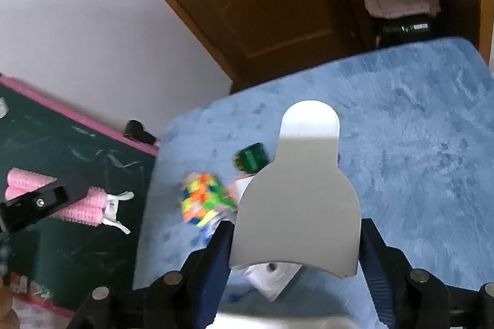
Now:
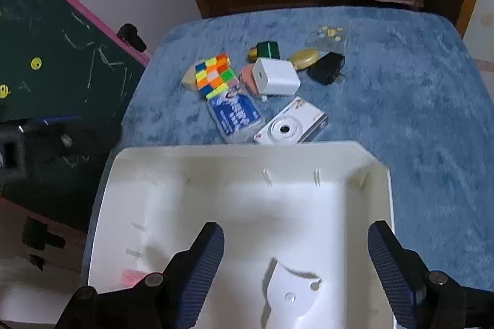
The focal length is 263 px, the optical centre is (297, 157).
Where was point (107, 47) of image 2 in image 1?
[117, 151]
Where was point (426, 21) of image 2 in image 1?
[440, 54]
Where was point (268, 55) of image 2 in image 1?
[251, 165]
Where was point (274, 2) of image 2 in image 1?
[289, 40]
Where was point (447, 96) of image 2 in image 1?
[472, 177]
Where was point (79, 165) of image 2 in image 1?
[117, 269]
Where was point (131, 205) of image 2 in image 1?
out of view
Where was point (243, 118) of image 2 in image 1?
hidden
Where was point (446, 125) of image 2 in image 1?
[469, 225]
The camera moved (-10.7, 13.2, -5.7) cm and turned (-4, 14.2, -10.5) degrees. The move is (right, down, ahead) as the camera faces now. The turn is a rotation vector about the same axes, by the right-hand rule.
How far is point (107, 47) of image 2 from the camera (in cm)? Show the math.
Match in image 1: (117, 151)
Lens distortion: too large to triangulate
Depth by eye: about 50.3 cm
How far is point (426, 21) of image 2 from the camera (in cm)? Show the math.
Match in image 1: (440, 54)
Lens distortion: too large to triangulate
Depth by eye: about 45.6 cm
